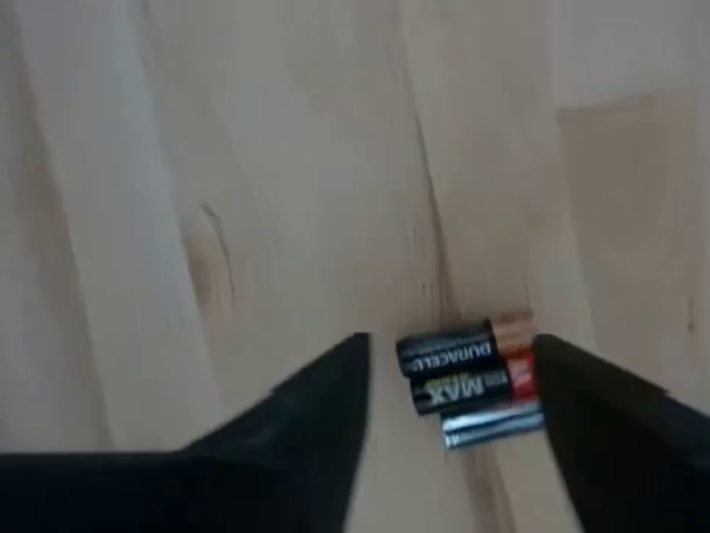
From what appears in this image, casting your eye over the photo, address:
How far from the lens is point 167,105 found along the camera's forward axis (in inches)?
6.99

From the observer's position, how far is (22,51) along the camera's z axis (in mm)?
184

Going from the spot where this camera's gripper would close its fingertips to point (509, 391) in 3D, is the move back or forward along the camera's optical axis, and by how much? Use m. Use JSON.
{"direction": "forward", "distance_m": 0.047}

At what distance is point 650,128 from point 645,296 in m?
0.058

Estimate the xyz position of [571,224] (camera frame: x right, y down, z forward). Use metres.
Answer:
(0.076, -0.015, 0.160)

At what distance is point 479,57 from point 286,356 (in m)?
0.125

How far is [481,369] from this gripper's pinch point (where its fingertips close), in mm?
55

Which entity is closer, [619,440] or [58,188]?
[619,440]

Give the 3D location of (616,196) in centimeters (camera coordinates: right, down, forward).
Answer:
(9.0, -2.4, 15.7)

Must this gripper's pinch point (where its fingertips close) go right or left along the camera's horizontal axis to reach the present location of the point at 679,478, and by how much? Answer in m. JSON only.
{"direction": "right", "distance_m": 0.017}

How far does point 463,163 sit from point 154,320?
0.413 feet

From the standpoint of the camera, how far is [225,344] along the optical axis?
181mm

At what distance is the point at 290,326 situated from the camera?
0.177 meters

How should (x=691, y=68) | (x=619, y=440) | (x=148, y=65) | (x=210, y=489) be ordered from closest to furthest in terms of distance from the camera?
1. (x=210, y=489)
2. (x=619, y=440)
3. (x=691, y=68)
4. (x=148, y=65)

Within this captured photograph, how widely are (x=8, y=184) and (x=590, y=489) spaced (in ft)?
0.692

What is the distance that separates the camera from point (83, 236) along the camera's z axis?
7.32 inches

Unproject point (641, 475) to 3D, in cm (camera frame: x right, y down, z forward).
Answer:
(3.9, 2.8, 6.1)

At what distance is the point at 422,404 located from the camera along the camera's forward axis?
160 millimetres

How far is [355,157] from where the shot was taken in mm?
169

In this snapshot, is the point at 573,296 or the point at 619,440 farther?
the point at 573,296

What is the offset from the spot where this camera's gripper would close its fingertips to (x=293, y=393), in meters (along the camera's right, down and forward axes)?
(-0.031, 0.000, -0.032)

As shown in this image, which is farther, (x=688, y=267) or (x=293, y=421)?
(x=688, y=267)

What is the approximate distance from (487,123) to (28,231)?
171 mm

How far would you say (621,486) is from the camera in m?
0.066

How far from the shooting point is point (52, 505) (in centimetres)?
3.8

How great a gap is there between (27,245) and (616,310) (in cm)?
21.5

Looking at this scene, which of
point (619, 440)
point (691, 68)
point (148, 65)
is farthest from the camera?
point (148, 65)
